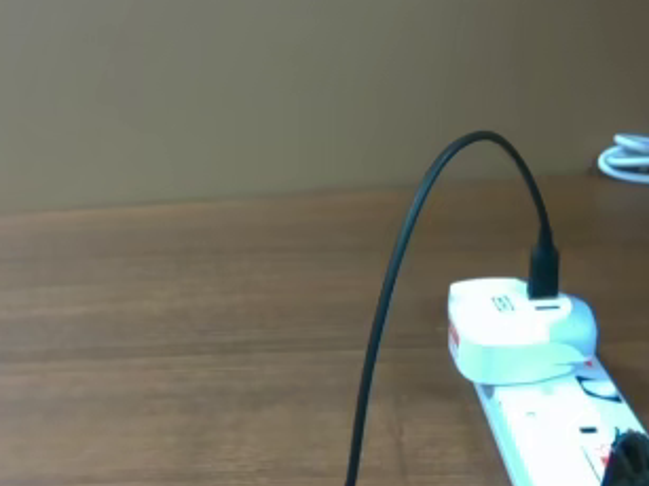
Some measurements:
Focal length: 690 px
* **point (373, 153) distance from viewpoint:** 63.6 cm
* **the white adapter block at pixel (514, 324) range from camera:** 34.3 cm
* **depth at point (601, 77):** 62.5 cm
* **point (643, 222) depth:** 56.2 cm
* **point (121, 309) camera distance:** 46.6 cm
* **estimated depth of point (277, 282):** 49.7 cm
